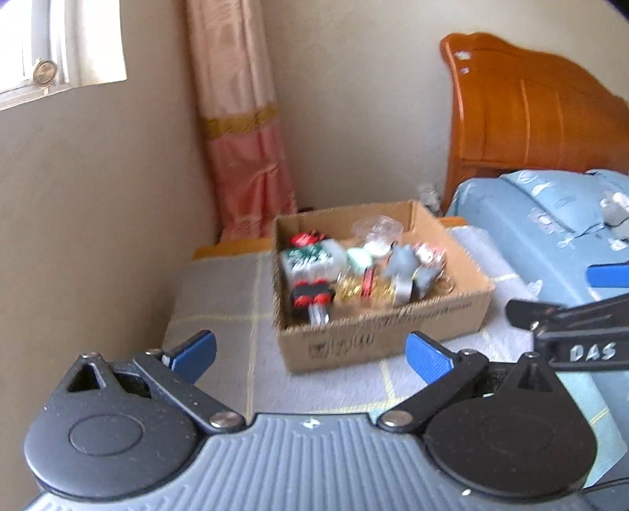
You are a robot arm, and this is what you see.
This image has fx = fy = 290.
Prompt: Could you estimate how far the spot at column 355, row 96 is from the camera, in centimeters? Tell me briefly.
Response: Looks like 99.8cm.

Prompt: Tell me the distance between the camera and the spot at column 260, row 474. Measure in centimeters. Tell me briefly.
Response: Close to 4.2cm.

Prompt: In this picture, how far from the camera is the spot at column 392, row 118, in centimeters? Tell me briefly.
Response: Maybe 105.2cm.

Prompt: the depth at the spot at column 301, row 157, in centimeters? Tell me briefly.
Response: Its depth is about 113.1cm.

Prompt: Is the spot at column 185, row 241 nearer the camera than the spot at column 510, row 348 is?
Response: No.

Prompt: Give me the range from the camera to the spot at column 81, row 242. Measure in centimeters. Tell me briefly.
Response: Approximately 28.0cm.

